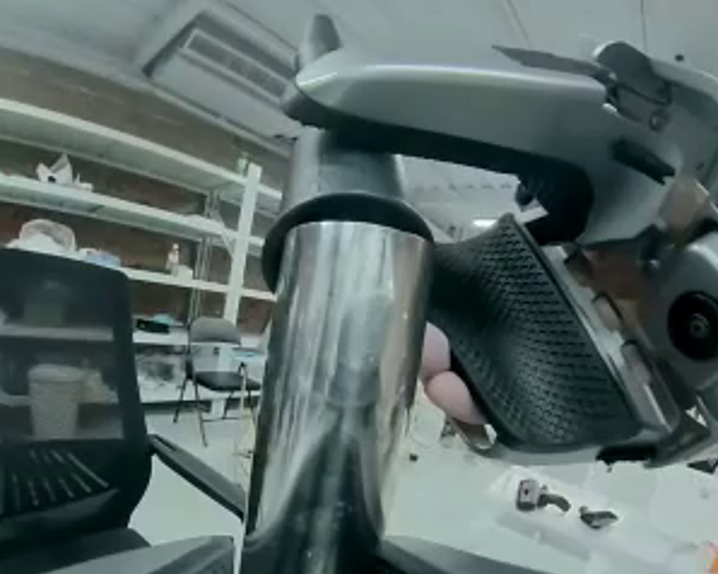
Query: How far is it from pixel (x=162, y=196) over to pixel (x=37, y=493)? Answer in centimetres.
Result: roughly 302.7 cm
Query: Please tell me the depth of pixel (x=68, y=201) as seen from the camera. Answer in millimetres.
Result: It's roughly 1993 mm from the lens.
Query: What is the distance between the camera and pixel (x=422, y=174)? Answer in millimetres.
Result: I'd estimate 5133 mm.
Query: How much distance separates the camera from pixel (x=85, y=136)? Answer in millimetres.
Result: About 1997 mm from the camera.
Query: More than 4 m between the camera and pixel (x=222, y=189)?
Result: No
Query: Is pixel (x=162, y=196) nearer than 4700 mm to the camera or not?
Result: Yes
